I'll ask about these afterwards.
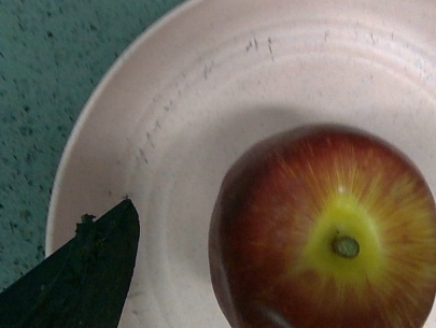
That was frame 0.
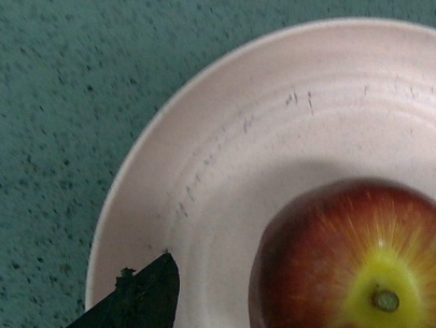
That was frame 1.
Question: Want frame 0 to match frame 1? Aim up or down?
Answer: Up

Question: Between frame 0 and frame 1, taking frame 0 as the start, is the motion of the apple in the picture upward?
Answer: No

